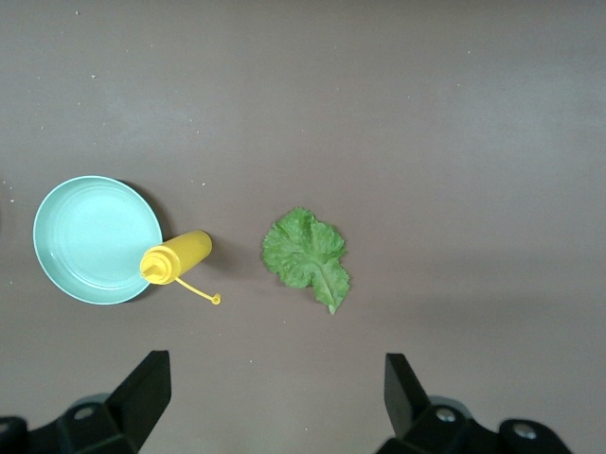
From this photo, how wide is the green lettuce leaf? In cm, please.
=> 14.6
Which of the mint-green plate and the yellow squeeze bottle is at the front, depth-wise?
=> yellow squeeze bottle
